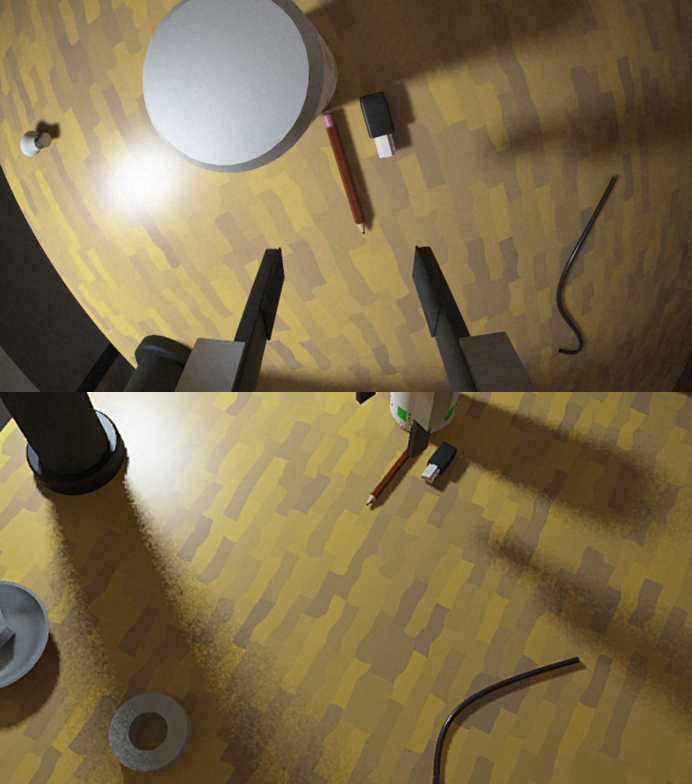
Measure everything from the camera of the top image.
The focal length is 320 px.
Q1. Horizontally speaking, is the bulb right of the tool tip? Yes or no?
A1. no

Q2. How far are the tips of the gripper jaws from the pencil (mm)?
A2. 90

Q3. Vertical misalignment, gripper frame, to the bulb: how much and which way (mm)? Count up as positive.
A3. 54

